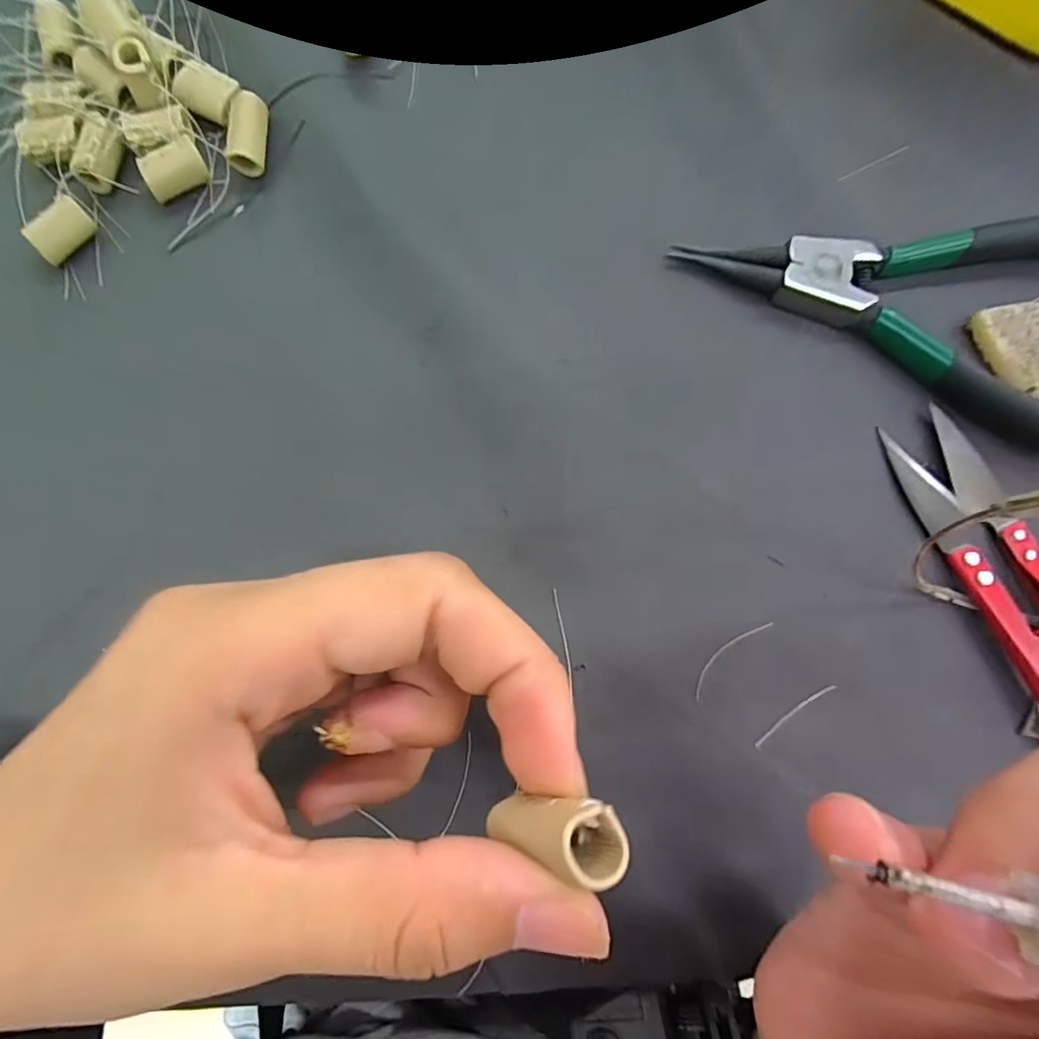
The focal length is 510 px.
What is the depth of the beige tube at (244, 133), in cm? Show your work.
Edge pixels: (251, 91), (244, 176)
True span ≈ 2.9 cm
Span in pixels = sqrt((251 - 244)^2 + (176 - 91)^2) = 85 px
Depth = focal length * true span / span in pixels = 510 * 2.9 / 85 = 17.4 cm
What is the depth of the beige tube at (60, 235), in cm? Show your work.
Edge pixels: (36, 252), (86, 208)
True span ≈ 2.2 cm
Span in pixels = sqrt((86 - 36)^2 + (252 - 208)^2) = 67 px
Depth = focal length * true span / span in pixels = 510 * 2.2 / 67 = 16.7 cm
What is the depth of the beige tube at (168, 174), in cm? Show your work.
Edge pixels: (145, 184), (202, 155)
True span ≈ 2.1 cm
Span in pixels = sqrt((202 - 145)^2 + (184 - 155)^2) = 64 px
Depth = focal length * true span / span in pixels = 510 * 2.1 / 64 = 16.7 cm
